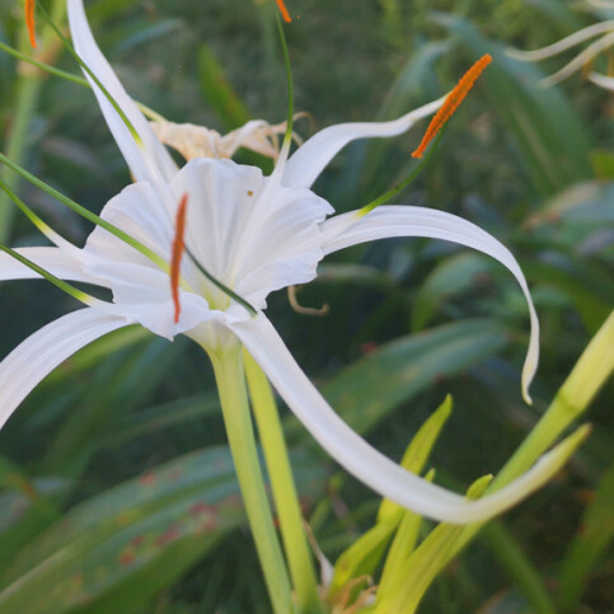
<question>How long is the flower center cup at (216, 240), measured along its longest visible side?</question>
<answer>5.8cm</answer>
